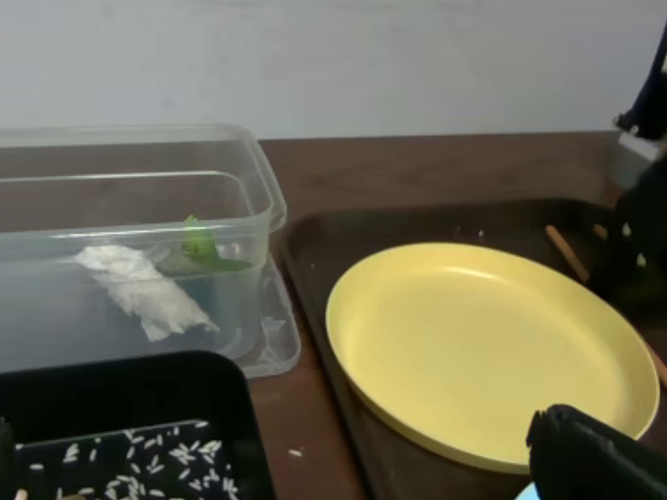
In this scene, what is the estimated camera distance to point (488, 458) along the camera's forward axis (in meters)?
0.29

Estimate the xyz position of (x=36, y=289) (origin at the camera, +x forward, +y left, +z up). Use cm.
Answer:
(26.0, 14.2, -1.9)

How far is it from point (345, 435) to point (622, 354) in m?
0.18

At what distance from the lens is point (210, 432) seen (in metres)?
0.28

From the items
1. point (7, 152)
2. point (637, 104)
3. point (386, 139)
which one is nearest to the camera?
point (7, 152)

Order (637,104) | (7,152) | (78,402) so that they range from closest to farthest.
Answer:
(78,402) → (7,152) → (637,104)

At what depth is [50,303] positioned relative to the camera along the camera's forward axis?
10.50 inches

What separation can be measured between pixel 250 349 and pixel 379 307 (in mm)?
94

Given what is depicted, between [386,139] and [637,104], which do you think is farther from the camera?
[386,139]

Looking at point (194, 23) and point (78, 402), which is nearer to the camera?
point (78, 402)

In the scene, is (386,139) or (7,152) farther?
(386,139)

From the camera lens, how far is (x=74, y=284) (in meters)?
0.27

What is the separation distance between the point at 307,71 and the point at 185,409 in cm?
40.3

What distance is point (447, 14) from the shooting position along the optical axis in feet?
1.96

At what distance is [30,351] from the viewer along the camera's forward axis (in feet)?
0.91

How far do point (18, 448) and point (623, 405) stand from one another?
0.32m

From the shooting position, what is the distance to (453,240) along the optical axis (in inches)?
18.64

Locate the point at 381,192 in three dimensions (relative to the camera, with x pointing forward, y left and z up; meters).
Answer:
(0.536, -0.042, 0.053)

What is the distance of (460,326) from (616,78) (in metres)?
0.47

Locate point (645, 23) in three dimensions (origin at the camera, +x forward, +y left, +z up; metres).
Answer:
(0.668, -0.345, 0.252)

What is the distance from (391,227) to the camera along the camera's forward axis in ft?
1.54

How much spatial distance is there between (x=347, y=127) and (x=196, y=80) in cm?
17.3

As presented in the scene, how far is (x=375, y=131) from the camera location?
25.38 inches
